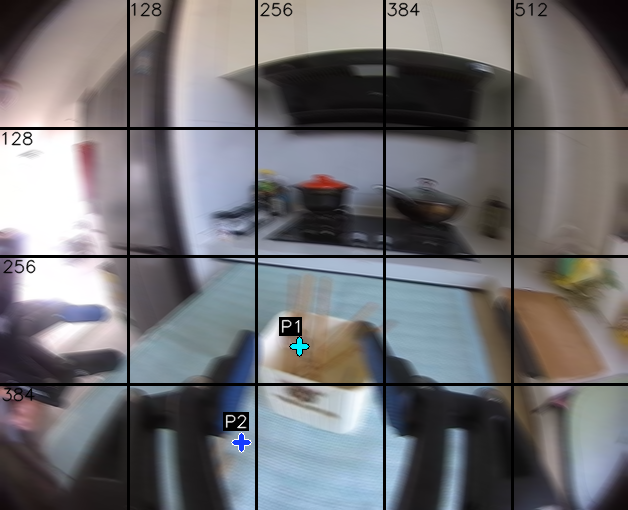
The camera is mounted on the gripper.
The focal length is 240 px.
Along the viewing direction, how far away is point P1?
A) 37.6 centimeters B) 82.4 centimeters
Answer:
A
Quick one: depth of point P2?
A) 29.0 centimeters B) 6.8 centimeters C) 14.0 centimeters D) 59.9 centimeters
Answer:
A
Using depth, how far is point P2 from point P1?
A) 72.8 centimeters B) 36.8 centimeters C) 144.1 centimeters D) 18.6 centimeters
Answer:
D
